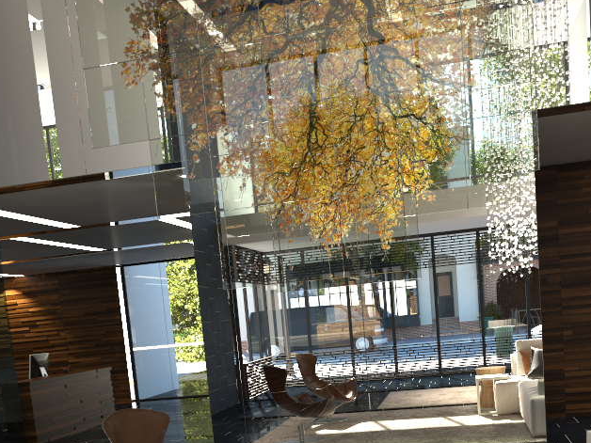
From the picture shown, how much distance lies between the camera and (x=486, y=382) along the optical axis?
21.4ft

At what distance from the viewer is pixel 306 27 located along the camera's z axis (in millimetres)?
6130

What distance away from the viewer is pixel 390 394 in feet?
21.9

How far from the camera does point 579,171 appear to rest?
30.8 feet

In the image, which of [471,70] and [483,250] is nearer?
[471,70]

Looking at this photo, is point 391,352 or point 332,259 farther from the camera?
point 391,352

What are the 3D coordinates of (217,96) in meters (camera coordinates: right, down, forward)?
(-0.56, -0.85, 6.22)

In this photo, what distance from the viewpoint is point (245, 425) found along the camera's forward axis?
6879 millimetres

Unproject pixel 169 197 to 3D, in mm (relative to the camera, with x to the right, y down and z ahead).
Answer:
(-928, -166, 6222)

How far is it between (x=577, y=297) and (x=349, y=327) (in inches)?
144

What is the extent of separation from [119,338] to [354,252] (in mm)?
11470

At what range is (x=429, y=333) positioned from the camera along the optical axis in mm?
6651

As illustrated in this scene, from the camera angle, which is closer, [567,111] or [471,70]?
[471,70]

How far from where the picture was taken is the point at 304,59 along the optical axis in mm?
6114

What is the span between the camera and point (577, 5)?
263 inches

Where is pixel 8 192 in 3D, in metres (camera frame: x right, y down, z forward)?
(-2.66, -0.26, 7.79)

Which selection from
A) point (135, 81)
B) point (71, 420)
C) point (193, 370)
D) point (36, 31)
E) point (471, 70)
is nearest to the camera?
point (471, 70)

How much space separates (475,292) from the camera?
6.61 metres

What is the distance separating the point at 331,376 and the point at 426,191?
1.67 m

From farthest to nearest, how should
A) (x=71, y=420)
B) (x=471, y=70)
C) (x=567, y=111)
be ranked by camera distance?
(x=71, y=420), (x=567, y=111), (x=471, y=70)

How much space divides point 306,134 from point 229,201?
717 mm

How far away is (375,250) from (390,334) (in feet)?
3.64

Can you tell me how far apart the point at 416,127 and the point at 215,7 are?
1.66m
